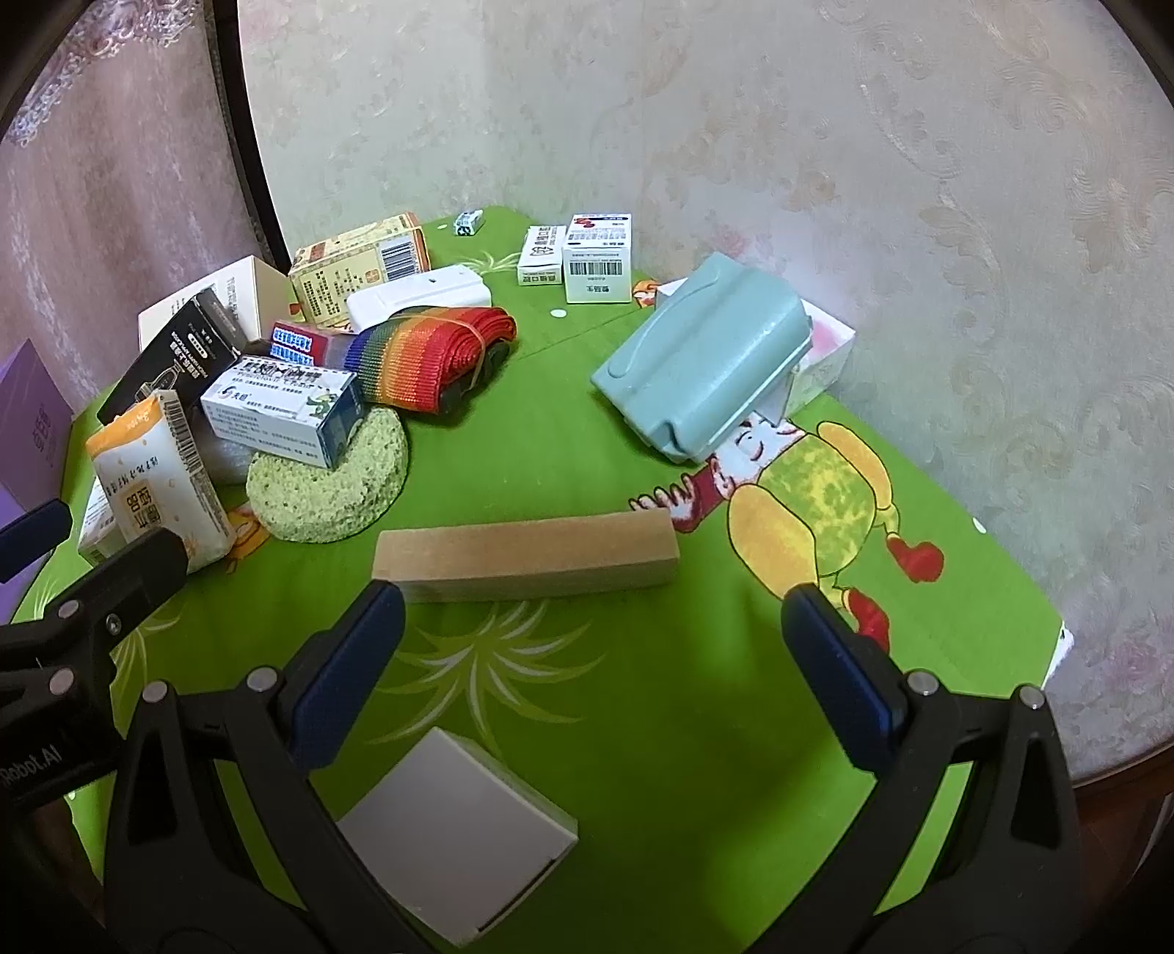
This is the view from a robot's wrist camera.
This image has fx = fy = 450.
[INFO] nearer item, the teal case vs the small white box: The small white box.
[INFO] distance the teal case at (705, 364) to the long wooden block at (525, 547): 9 cm.
